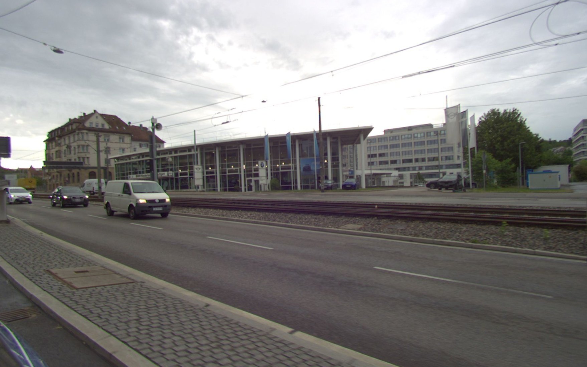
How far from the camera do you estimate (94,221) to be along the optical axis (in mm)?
16609

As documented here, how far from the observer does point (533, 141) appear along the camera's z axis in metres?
49.3

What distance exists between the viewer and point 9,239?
9.75 m

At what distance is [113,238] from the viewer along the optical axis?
1112 cm

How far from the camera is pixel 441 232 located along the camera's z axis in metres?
10.8

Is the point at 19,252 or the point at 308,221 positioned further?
the point at 308,221

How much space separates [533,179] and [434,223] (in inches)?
1439

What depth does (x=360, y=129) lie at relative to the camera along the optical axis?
5013 cm

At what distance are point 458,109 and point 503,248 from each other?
27011 mm

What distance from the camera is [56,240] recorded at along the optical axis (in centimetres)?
1065

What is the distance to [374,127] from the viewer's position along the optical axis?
49677 mm

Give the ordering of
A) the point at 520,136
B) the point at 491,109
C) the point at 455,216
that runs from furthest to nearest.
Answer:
the point at 491,109 → the point at 520,136 → the point at 455,216

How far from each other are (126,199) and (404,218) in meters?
13.6

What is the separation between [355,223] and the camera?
13.3m

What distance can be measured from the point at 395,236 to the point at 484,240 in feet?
7.96

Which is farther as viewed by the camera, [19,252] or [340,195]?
[340,195]

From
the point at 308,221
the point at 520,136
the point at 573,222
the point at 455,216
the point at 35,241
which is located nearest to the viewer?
the point at 35,241

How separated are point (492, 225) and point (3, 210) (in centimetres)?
1874

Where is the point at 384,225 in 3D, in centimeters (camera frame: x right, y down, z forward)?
(331, 150, 1226)

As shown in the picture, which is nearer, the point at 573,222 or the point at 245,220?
the point at 573,222

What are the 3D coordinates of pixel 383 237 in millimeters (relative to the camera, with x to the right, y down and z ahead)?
(2916, 1699, 10959)

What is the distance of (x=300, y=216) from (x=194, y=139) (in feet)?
155

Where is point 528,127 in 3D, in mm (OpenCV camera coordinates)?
(38151, -8843, 55292)
